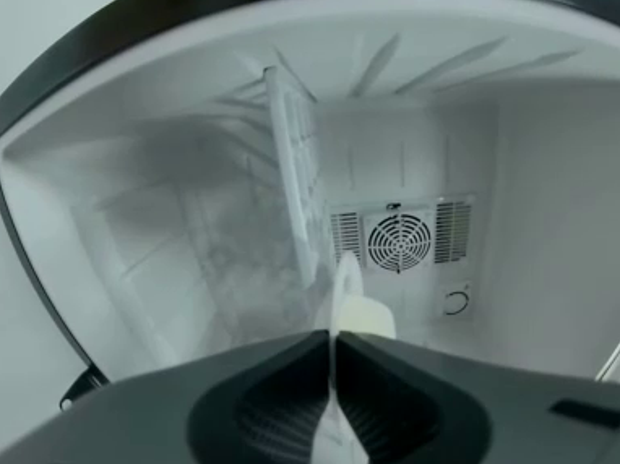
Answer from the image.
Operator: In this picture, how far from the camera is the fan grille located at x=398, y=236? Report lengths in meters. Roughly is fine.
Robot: 0.29 m
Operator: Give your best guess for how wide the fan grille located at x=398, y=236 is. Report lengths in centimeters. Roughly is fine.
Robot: 8 cm
